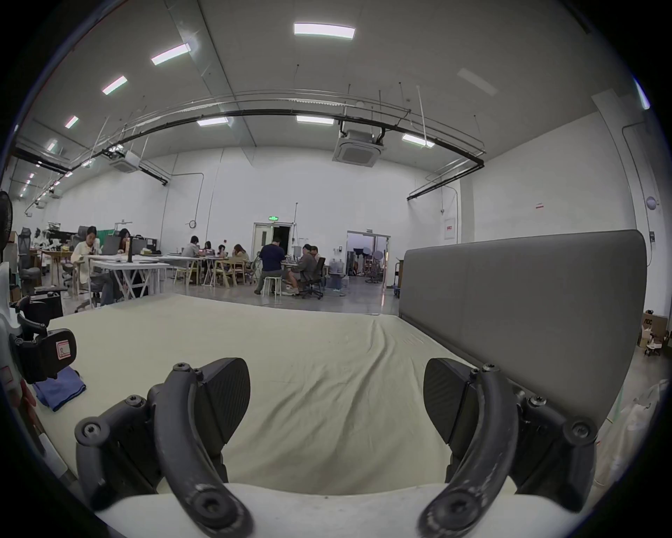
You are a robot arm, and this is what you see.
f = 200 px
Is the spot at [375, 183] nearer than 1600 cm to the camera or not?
yes

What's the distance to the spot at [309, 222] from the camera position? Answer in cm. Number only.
716.7

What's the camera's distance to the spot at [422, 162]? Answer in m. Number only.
6.923

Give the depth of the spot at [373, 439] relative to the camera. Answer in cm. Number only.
32.0

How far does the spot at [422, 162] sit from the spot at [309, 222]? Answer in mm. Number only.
5264

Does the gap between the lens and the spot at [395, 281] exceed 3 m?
yes

